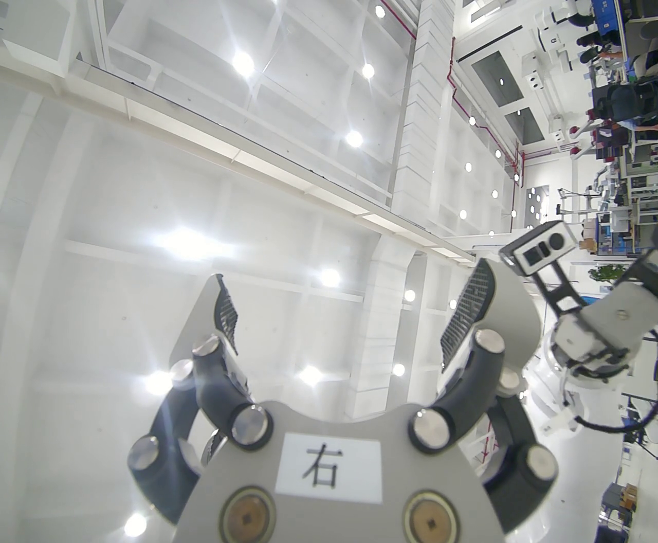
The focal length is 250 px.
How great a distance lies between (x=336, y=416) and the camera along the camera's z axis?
3154 millimetres

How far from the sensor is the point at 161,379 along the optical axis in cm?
193.4

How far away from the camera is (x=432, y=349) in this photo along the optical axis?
437.8 centimetres
